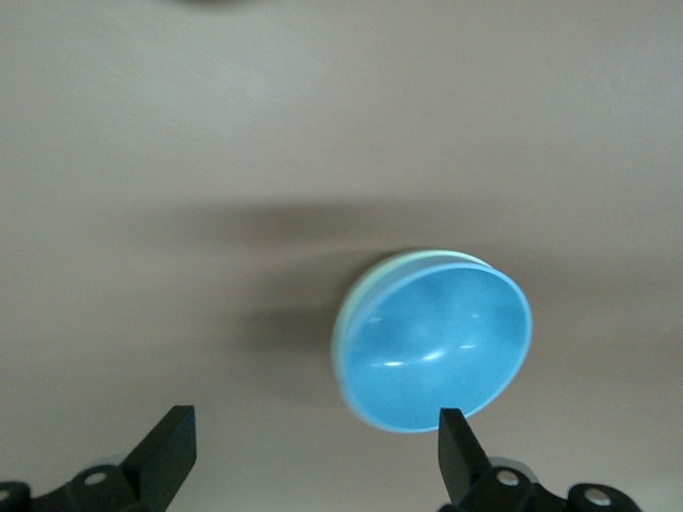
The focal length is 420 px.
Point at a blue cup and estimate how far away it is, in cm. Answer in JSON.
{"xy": [432, 335], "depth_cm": 33.4}
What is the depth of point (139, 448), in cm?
11.9
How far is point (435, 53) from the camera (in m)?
0.285
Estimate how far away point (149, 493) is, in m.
0.116
